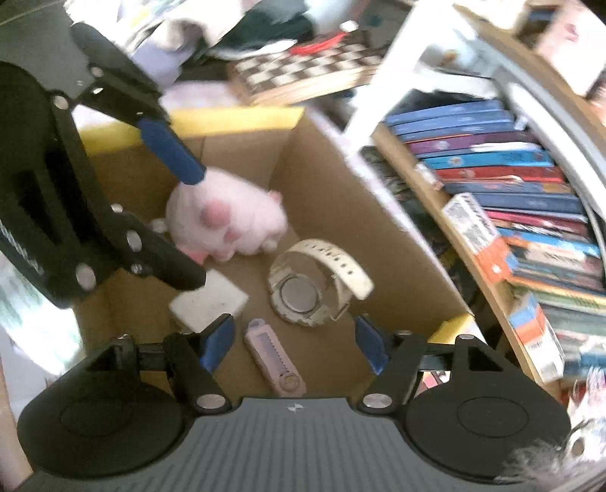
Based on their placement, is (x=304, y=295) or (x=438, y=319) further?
(x=304, y=295)

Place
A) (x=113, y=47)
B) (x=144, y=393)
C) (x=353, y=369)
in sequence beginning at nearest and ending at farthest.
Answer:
1. (x=144, y=393)
2. (x=113, y=47)
3. (x=353, y=369)

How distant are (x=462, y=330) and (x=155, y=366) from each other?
178mm

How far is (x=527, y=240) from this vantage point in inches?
12.65

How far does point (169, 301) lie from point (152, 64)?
40.2cm

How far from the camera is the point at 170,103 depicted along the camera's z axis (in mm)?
378

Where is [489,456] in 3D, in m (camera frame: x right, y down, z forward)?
(0.037, 0.038, 0.032)

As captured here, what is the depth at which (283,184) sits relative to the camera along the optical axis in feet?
0.96

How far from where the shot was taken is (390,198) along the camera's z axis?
42.6cm

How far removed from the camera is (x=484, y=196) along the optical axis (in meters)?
0.37

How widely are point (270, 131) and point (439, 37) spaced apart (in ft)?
1.20

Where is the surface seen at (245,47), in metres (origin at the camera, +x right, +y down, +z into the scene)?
(-0.093, -0.397, 0.442)

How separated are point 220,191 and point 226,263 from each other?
7.2 cm

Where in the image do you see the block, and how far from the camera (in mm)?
(212, 299), 205 mm

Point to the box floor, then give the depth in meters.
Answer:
(335, 354), 0.241 meters

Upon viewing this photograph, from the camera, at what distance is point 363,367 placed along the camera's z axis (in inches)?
9.51

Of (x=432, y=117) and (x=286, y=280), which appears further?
(x=432, y=117)

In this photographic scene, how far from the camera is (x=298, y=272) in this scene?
0.837ft

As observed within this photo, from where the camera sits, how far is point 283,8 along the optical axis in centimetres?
43.6

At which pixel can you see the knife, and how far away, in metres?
(273, 356), 0.211 metres
